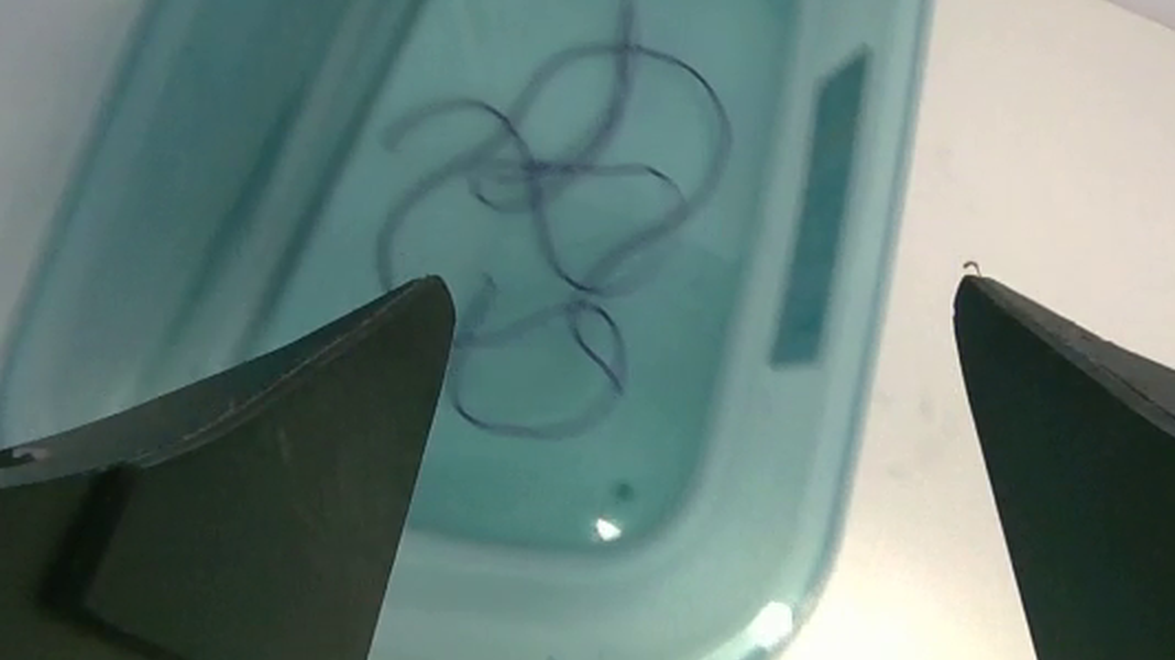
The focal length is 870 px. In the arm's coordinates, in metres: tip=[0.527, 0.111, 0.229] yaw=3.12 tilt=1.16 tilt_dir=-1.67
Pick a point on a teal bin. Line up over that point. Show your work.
Teal bin: pixel (540, 9)
Going straight down, the gripper lands at: (577, 388)
Gap right in the image ~ -0.023 m
Gap up in the image ~ 0.165 m
Image right, in the arm's axes = (cos(yaw), sin(yaw)) = (cos(3.12), sin(3.12)) = (-1.000, 0.022)
Image up, in the arm's axes = (-sin(yaw), cos(yaw)) = (-0.022, -1.000)
Move = gap right * image right + gap up * image up = -0.023 * (-1.000, 0.022) + 0.165 * (-0.022, -1.000) = (0.019, -0.166) m
New position = tip + move = (0.527, 0.111) + (0.019, -0.166) = (0.546, -0.055) m
Length of the move = sqrt(0.019**2 + (-0.166)**2) = 0.167 m
Already lined up (within 0.02 m)? 0.167 >= 0.02, so no
